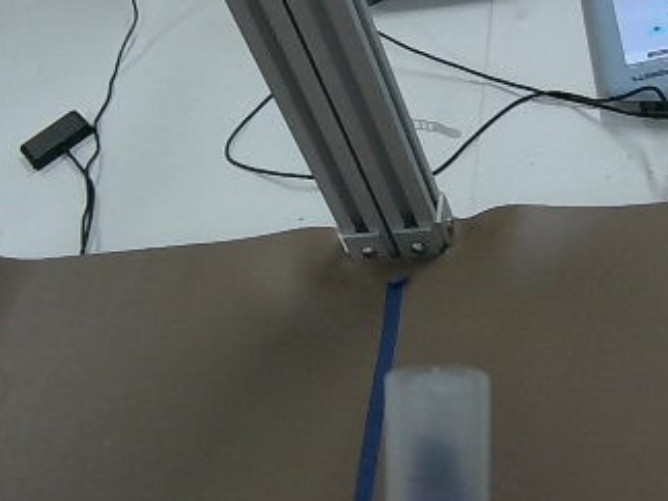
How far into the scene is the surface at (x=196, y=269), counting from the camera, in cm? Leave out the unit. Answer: 66.4
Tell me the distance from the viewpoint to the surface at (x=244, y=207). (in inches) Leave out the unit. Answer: 33.9
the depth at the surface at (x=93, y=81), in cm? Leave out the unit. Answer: 109.1
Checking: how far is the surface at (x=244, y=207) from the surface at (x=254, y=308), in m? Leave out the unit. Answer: 0.254
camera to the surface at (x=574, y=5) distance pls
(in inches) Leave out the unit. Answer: 34.8
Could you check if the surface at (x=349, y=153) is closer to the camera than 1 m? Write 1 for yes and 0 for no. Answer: 1
